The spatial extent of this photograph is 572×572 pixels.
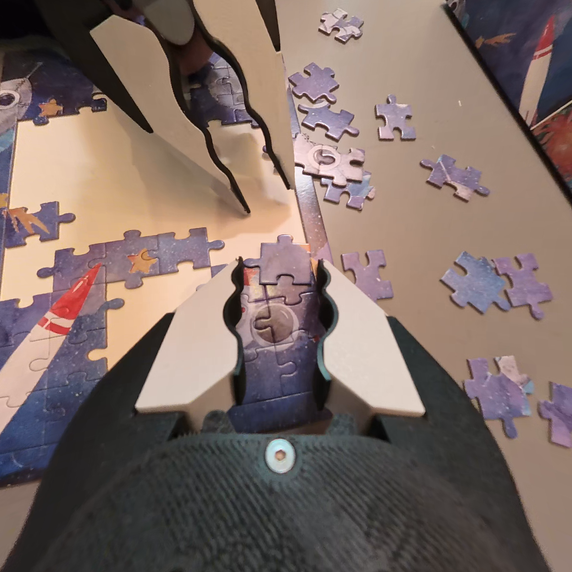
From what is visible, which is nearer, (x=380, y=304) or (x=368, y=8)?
(x=380, y=304)

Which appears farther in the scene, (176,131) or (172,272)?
(172,272)

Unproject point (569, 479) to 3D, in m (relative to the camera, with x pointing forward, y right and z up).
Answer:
(0.134, 0.148, -0.101)

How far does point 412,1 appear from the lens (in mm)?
223

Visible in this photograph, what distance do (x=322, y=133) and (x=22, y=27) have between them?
25.7cm

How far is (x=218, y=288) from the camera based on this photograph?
0.341ft

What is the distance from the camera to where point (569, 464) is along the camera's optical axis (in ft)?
0.447

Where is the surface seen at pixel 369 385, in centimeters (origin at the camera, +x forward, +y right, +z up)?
(6.9, 2.3, -2.7)

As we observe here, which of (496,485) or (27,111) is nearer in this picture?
(496,485)

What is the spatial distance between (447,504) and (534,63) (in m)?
0.282

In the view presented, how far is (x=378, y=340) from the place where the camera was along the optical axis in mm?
82

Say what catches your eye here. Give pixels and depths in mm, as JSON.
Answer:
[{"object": "puzzle tray", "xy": [312, 211], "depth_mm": 168}]

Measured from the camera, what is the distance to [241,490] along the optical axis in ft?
0.149

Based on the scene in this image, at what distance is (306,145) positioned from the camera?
17.8 centimetres

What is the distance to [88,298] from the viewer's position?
148 millimetres

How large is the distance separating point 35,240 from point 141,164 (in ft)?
0.272

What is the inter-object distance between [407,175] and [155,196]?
176mm

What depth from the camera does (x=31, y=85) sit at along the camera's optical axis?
185 millimetres
